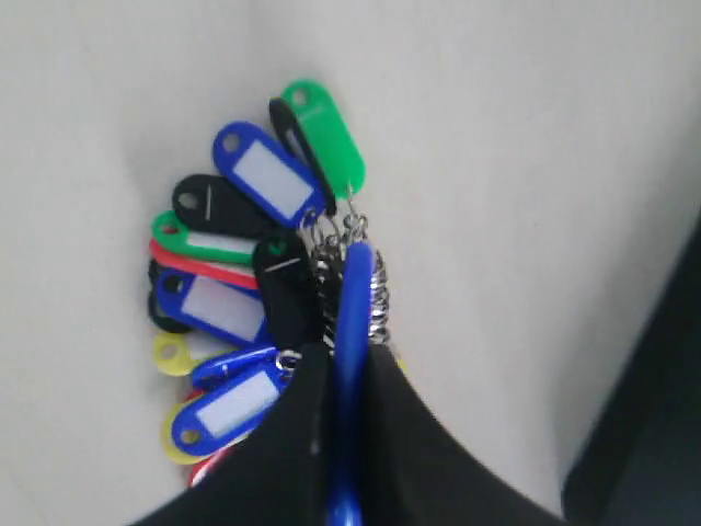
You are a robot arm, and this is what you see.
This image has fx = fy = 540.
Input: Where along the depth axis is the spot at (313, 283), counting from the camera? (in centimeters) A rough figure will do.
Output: 20 centimeters.
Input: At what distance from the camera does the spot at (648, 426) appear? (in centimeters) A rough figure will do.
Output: I'd estimate 29 centimeters.
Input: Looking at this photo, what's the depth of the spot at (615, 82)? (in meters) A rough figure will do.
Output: Looks like 0.27 meters.
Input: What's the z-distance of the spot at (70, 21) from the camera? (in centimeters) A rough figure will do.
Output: Roughly 18 centimeters from the viewpoint.
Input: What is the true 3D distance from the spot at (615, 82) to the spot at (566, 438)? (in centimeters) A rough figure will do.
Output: The distance is about 18 centimeters.
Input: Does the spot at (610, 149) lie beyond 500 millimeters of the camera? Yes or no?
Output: no
